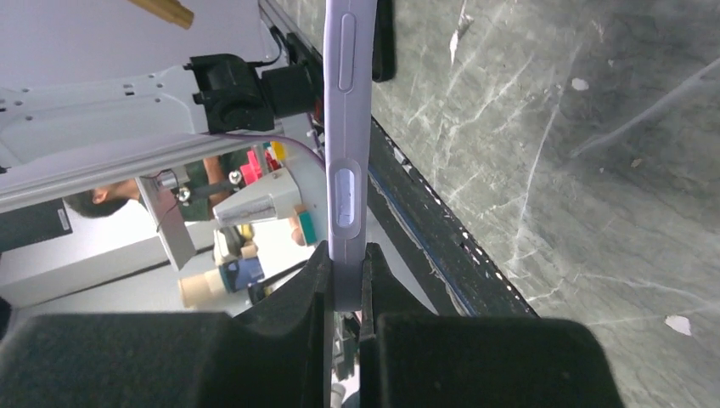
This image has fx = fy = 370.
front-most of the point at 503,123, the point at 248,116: point at 503,123
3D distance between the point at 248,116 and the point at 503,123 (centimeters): 32
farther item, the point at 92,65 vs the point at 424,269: point at 92,65
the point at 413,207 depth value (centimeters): 34
